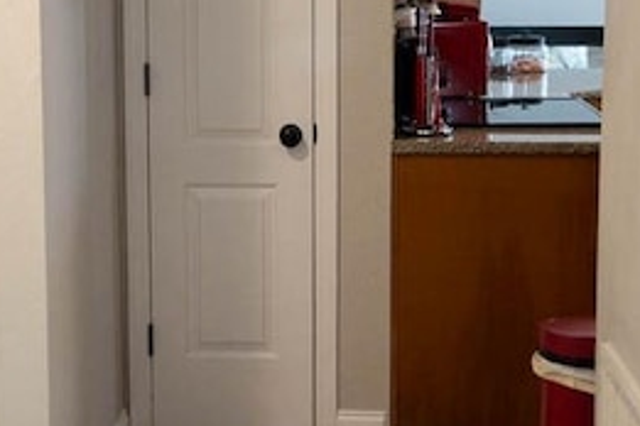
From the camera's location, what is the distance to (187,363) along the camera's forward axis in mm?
4659

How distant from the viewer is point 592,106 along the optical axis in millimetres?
5471

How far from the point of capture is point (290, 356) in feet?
15.3

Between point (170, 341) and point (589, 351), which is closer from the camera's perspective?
point (589, 351)

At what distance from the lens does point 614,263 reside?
10.8 feet

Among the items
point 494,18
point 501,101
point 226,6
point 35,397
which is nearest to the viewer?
point 35,397

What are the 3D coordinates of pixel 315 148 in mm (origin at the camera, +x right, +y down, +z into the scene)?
(-15, -191, 4547)

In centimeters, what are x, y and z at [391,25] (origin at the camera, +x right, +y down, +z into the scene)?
(21, -54, 448)

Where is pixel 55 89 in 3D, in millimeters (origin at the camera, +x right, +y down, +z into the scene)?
(-614, -287, 3553)

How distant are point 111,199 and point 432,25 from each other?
114 centimetres

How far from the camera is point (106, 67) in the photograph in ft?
14.1

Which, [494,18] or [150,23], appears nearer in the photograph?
[150,23]

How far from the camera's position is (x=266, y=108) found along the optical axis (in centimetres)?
454

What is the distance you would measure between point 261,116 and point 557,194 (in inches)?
34.9

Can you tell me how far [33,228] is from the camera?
3.46 meters

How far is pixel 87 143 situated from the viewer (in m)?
4.00

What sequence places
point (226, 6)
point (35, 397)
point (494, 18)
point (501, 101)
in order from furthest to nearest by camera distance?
point (494, 18), point (501, 101), point (226, 6), point (35, 397)

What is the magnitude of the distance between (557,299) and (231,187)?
1.00 m

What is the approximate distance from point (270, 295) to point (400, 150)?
0.58 meters

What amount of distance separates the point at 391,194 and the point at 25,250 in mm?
1391

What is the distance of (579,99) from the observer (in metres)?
5.64

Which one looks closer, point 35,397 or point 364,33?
point 35,397

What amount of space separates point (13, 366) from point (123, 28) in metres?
1.32
